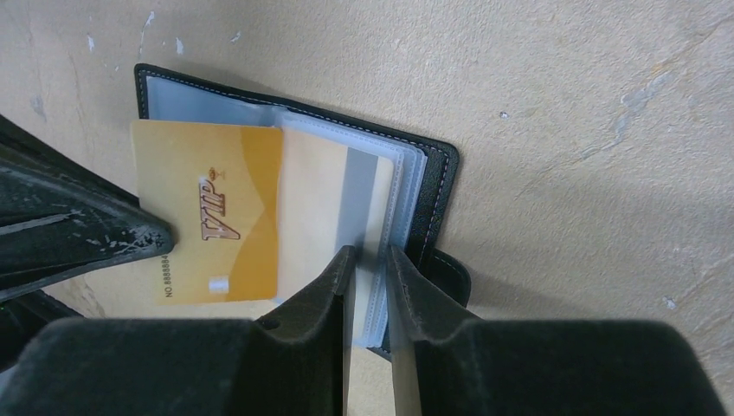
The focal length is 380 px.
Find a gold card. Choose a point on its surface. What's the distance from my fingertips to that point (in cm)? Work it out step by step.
Where the fingertips would meet: pixel (370, 252), depth ≈ 15.0 cm
Gold card: pixel (207, 164), depth ≈ 14.8 cm
Forward = object depth - fingertip depth = 14.8 - 15.0 = -0.2 cm
Right of the fingertips ≈ -6.4 cm
Down from the fingertips ≈ -3.5 cm
Straight-line distance = sqrt(forward^2 + right^2 + down^2) = sqrt((-0.2)^2 + (-6.4)^2 + (-3.5)^2) = 7.3 cm
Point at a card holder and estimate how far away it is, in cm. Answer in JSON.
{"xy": [441, 153], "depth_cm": 13.3}
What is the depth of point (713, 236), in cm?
10.8
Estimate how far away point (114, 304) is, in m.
0.291
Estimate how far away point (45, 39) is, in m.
0.223
